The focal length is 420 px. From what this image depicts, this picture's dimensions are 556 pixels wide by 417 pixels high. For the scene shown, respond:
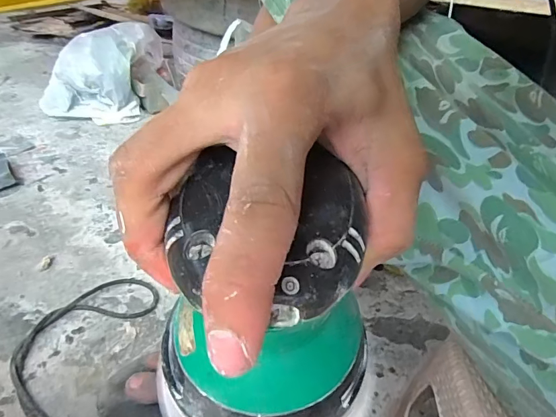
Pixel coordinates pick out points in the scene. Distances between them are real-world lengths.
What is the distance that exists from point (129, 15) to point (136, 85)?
3.820 ft

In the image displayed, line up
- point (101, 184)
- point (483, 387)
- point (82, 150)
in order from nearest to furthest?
point (483, 387) < point (101, 184) < point (82, 150)

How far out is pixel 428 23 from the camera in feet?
1.071

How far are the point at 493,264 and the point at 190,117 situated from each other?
0.191 metres

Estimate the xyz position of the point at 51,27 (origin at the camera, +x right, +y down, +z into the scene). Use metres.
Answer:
(-0.878, -0.702, 1.619)

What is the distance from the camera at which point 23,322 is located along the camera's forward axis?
571 mm

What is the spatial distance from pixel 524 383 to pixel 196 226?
246 mm

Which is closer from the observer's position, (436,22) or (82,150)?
(436,22)

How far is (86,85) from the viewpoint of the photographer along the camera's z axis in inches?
39.93

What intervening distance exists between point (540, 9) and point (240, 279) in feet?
2.710

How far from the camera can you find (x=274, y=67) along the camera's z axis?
13.2 cm

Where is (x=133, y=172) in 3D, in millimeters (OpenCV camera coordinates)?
(-47, -12, 136)

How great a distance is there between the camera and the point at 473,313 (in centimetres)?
26.3

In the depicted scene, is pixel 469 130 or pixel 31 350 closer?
pixel 469 130

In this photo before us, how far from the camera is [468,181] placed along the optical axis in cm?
23.4

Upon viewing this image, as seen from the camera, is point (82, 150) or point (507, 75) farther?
point (82, 150)

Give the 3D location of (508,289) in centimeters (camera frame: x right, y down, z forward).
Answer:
(12.9, 4.5, 23.3)

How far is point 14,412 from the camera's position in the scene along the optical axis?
479 mm

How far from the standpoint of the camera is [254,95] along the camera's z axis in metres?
0.132

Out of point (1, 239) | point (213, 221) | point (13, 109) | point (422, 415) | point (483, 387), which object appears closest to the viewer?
point (213, 221)

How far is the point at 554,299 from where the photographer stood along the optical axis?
0.686ft

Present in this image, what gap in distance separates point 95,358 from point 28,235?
287mm

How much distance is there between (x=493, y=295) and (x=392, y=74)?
151 millimetres
